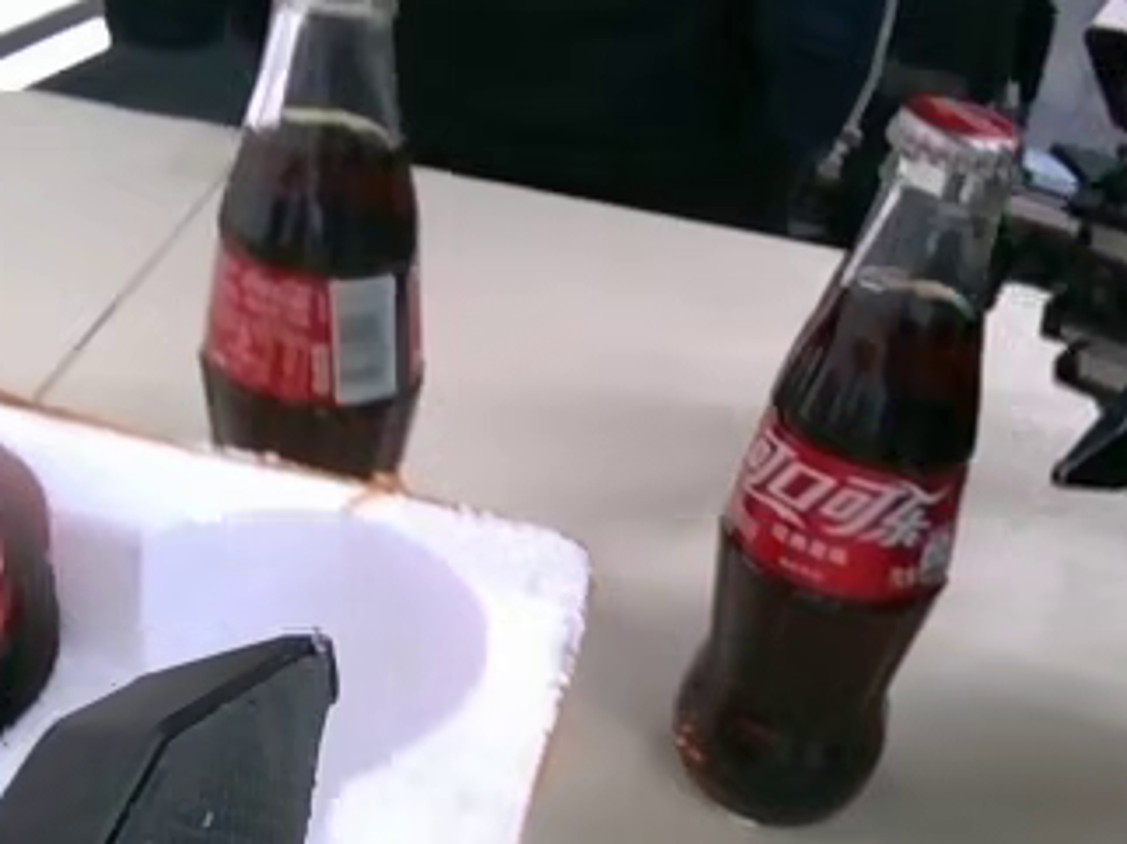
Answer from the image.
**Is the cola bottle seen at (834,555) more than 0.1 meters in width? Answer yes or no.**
No.

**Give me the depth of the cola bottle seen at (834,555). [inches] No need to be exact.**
13 inches.

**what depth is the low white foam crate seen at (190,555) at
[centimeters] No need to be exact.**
26 centimeters.

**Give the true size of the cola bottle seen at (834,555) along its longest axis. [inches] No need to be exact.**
7 inches.

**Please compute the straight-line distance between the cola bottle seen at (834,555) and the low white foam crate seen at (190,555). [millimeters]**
144 millimeters.

